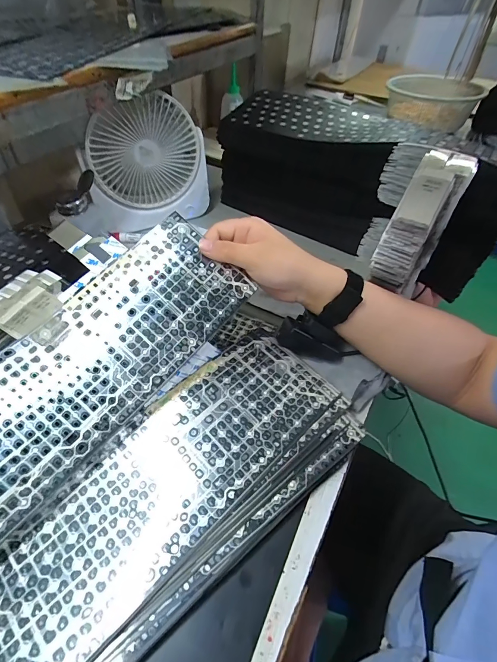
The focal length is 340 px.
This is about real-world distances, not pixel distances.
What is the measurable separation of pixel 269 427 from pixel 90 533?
0.17 meters

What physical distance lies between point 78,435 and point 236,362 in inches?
6.55

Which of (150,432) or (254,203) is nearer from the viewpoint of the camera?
(150,432)

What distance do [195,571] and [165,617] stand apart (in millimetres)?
33

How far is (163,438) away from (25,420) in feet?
0.38

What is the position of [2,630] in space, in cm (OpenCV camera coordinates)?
(-16.9, 20.6, 23.3)

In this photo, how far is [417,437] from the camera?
885 mm

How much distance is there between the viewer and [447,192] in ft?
1.24

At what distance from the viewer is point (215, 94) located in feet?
2.81

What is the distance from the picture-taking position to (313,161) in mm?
496

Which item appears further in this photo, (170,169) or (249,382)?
(170,169)

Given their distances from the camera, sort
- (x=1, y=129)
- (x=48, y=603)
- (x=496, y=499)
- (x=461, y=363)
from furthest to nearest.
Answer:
(x=496, y=499)
(x=461, y=363)
(x=1, y=129)
(x=48, y=603)

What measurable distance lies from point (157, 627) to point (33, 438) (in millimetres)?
170

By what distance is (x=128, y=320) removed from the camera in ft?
1.09

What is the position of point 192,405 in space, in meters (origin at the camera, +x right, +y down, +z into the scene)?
(-0.056, 0.075, 0.338)

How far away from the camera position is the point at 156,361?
326 millimetres

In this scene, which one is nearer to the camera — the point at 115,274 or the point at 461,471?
the point at 115,274

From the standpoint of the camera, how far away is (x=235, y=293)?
0.36m

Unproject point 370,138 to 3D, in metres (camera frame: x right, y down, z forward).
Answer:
(0.166, -0.263, 0.464)

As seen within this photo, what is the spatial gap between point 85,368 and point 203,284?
0.452 feet

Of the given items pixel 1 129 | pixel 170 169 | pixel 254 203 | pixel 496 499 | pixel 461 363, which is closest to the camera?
pixel 1 129

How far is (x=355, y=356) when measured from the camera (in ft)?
1.38

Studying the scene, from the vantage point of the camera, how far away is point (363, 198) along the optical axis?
0.49 meters
